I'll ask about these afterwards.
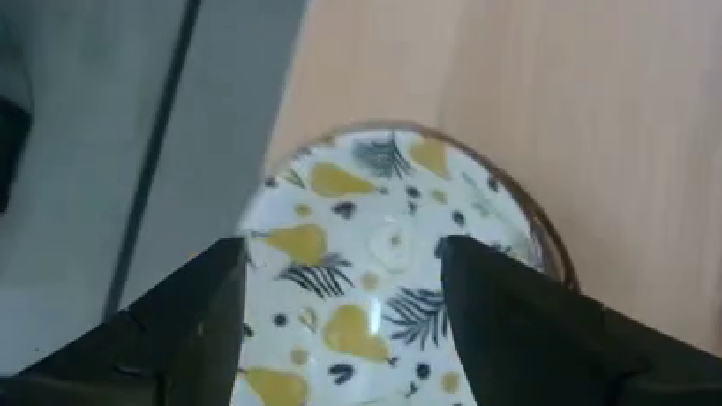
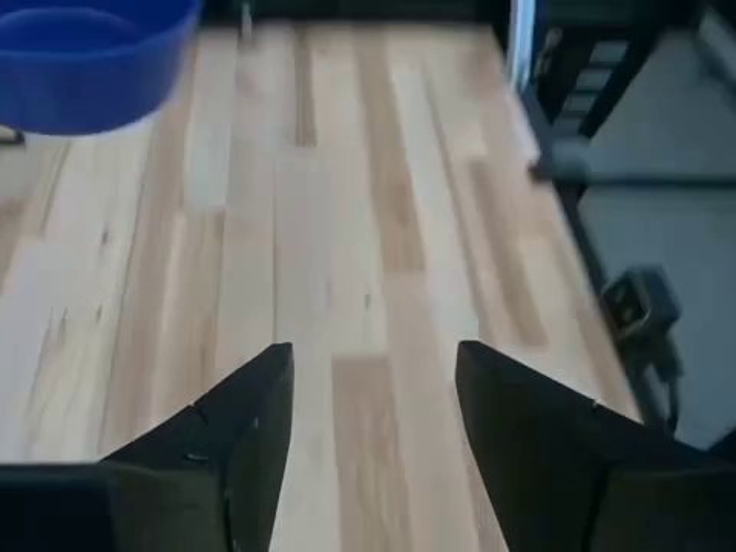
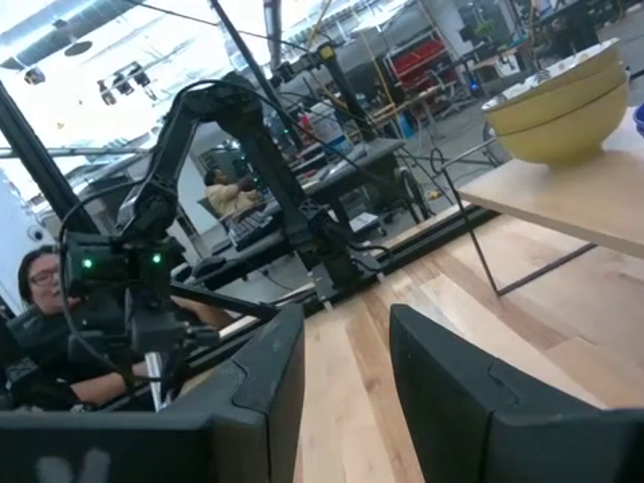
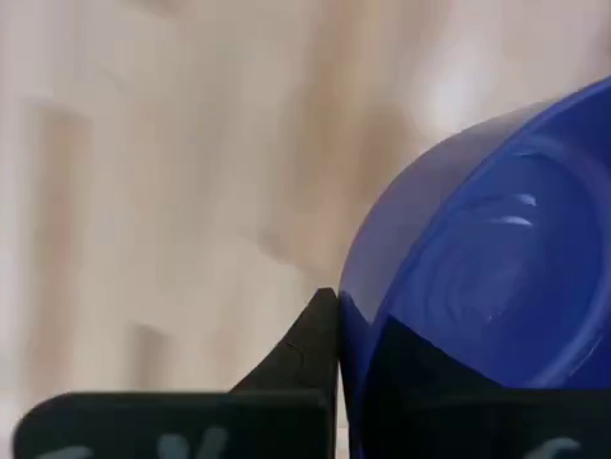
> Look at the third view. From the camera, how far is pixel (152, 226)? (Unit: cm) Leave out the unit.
55.2
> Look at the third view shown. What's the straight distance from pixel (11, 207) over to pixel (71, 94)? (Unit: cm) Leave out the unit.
121.3
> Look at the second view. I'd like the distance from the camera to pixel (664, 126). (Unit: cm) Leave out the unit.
208.1
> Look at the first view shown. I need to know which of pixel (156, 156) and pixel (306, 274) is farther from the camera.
pixel (156, 156)
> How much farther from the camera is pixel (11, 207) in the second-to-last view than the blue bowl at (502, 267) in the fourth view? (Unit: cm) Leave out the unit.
346.2
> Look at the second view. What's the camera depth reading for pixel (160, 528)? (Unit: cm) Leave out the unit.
4.0
